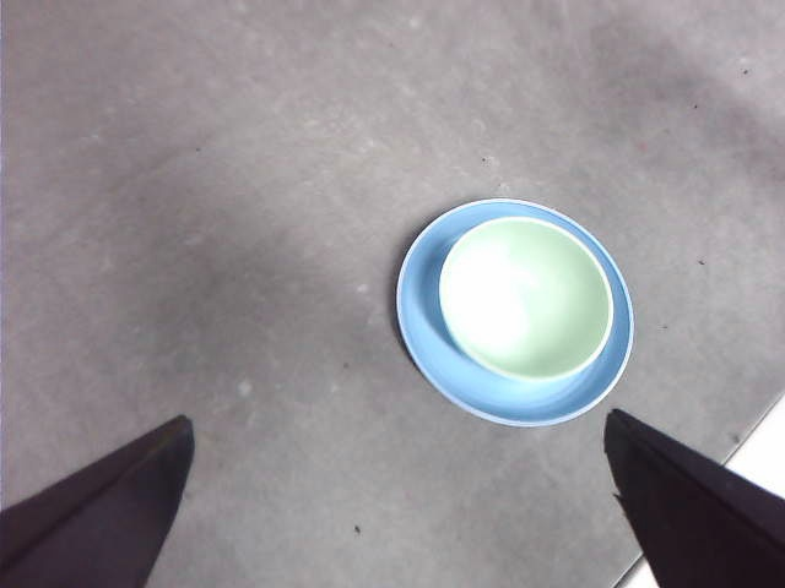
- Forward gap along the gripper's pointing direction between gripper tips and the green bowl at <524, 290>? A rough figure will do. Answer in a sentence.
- The forward offset of the green bowl at <524, 290> from the gripper's fingertips along the gripper's axis is 36 cm.
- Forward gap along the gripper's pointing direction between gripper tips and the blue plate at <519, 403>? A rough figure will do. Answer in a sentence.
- The forward offset of the blue plate at <519, 403> from the gripper's fingertips along the gripper's axis is 28 cm.
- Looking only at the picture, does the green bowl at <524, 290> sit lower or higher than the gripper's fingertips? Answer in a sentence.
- The green bowl at <524, 290> is higher in the picture.
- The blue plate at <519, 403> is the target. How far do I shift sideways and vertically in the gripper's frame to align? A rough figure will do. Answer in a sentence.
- In gripper coordinates, pointing the fingers straight at the blue plate at <519, 403> calls for a shift of 9 cm to the right and 17 cm down.
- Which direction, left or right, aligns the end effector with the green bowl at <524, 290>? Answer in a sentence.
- To line up with the green bowl at <524, 290>, the gripper must shift right.
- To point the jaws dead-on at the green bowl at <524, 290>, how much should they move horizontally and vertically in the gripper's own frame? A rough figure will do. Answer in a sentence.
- The in-plane displacement from the gripper axis to the green bowl at <524, 290> amounts to 11 cm to the right and 10 cm down.
